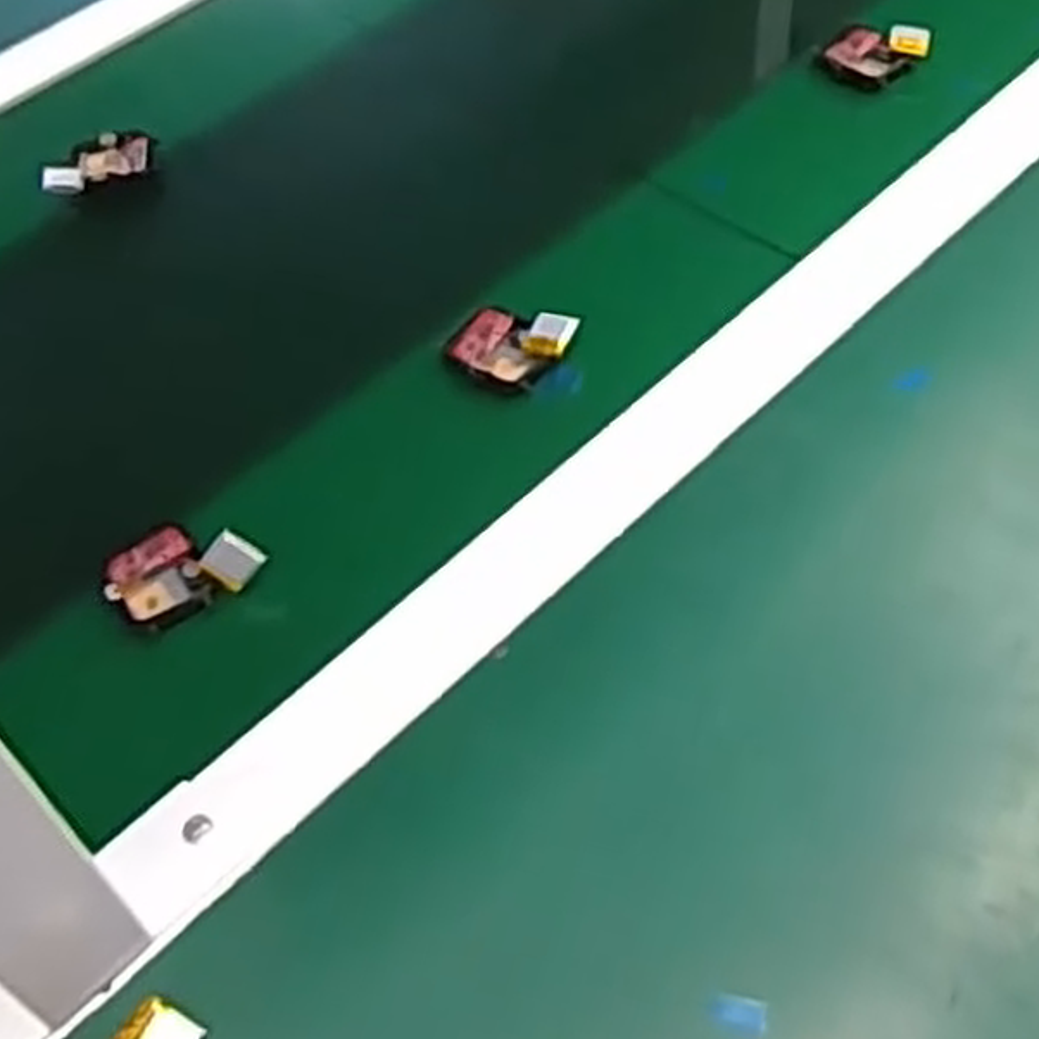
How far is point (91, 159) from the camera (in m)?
0.71
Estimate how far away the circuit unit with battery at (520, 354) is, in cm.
60.5
